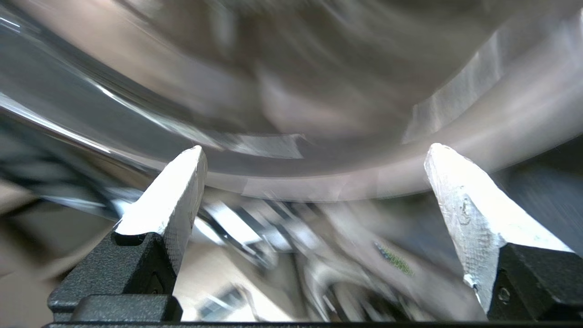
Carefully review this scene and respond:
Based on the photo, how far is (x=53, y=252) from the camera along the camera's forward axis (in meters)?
1.292

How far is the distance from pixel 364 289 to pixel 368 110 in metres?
0.486

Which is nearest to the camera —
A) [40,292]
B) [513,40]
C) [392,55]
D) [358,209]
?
[513,40]

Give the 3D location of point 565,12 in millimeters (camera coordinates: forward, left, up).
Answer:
(251, -236, 131)

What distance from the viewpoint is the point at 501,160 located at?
0.320 meters

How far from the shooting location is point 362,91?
1.435 ft

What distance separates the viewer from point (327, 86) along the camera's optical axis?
0.469m

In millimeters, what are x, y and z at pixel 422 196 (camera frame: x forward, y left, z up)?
(422, -188, -45)

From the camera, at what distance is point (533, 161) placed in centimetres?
29.9

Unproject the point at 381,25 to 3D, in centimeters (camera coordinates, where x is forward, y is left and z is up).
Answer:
(37.6, -11.5, 17.9)

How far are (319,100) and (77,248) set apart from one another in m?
1.421

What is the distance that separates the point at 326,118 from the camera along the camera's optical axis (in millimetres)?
502

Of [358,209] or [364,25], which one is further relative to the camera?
[358,209]

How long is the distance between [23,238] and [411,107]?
60.20 inches

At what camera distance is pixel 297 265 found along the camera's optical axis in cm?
102.4

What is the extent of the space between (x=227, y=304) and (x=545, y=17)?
5.178ft

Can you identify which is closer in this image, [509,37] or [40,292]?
[509,37]

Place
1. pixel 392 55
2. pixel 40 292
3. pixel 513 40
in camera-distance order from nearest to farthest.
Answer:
1. pixel 513 40
2. pixel 392 55
3. pixel 40 292

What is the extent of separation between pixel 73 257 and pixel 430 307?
147.5cm

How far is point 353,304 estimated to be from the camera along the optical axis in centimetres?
83.0

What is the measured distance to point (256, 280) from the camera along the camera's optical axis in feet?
4.975

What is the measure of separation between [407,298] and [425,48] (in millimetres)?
484
